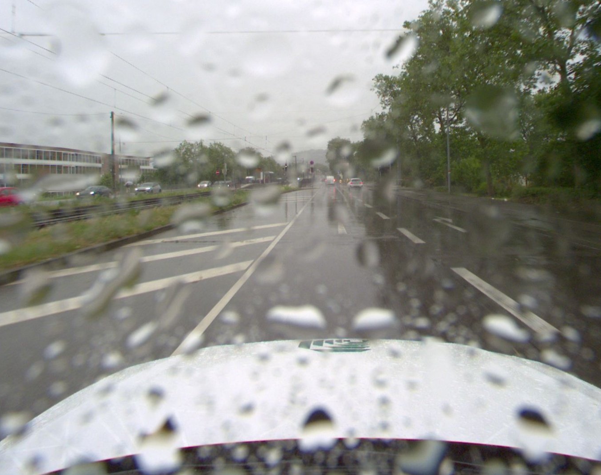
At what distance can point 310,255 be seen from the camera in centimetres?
852

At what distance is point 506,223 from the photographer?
1346cm

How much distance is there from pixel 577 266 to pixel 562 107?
936 centimetres

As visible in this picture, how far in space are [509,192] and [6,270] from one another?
24.4 m

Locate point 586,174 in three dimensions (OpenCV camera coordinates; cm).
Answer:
(1092, -237, 1563)

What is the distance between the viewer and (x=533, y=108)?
48.8 ft

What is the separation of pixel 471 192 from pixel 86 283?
26.8m

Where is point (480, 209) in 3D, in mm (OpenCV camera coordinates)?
(7407, -1135, 17229)

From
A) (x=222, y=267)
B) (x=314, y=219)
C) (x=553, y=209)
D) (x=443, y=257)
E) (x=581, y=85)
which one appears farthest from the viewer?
(x=314, y=219)

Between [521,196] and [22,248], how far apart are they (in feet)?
67.0

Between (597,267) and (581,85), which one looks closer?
(597,267)

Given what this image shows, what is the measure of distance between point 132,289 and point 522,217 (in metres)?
12.1

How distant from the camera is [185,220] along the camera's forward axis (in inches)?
588

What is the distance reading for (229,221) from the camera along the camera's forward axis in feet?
65.8

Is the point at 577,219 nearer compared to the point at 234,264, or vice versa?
the point at 234,264

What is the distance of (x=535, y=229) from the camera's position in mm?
11587

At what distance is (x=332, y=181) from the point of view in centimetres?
7554

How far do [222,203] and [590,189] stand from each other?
1522cm

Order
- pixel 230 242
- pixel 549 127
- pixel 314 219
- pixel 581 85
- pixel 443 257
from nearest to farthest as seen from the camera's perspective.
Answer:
pixel 443 257, pixel 230 242, pixel 581 85, pixel 549 127, pixel 314 219

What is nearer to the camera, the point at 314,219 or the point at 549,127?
the point at 549,127

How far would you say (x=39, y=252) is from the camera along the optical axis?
8115 millimetres

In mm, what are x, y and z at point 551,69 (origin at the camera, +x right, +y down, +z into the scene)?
(12729, -8320, 20158)

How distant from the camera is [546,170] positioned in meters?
18.1
